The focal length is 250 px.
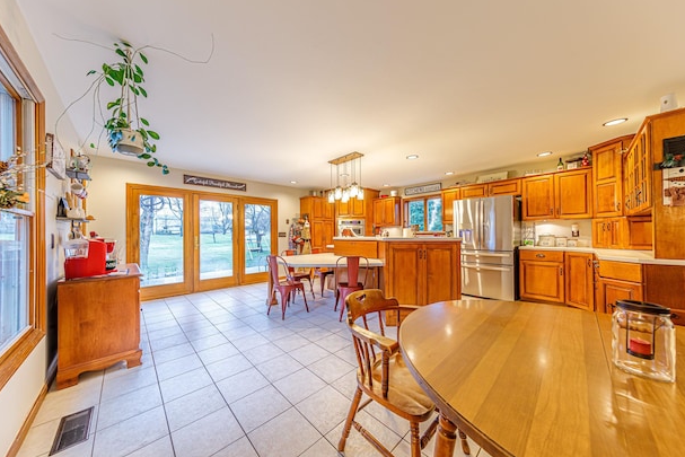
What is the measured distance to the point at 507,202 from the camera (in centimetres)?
414

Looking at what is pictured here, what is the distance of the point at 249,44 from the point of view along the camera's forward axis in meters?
1.59

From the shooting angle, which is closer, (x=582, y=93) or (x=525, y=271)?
(x=582, y=93)

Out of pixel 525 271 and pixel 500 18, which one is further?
pixel 525 271

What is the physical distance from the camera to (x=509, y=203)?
4118mm

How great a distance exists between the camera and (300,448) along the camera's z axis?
1389 millimetres

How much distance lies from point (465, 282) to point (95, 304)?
500cm

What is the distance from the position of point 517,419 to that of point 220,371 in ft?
7.42

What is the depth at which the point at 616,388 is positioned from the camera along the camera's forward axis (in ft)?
2.47

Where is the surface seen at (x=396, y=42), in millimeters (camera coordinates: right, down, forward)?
(341, -1189, 1594)

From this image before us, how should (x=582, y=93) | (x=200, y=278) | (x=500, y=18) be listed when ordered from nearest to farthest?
(x=500, y=18), (x=582, y=93), (x=200, y=278)

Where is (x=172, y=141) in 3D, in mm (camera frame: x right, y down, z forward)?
(-2251, -1142, 3198)

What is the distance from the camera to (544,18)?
1.44m

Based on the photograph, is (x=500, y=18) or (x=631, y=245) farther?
(x=631, y=245)

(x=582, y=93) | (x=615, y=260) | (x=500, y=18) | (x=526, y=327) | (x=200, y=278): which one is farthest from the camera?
(x=200, y=278)

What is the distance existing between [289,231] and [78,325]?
4.45m

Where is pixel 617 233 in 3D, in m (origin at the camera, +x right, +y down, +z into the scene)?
(3.65, 0.06, 3.40)

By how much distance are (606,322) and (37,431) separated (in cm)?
327

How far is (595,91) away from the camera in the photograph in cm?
218

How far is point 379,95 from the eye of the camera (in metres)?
2.18

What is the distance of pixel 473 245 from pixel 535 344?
12.3ft

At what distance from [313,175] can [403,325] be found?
4.26 m

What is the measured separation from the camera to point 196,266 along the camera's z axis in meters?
4.77
